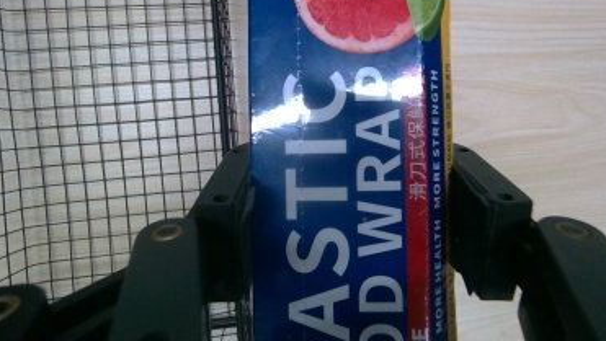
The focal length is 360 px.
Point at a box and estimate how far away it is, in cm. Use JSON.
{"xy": [350, 64], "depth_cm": 7.4}
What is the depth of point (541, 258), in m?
0.061
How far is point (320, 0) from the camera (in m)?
0.076
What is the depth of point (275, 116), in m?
0.075
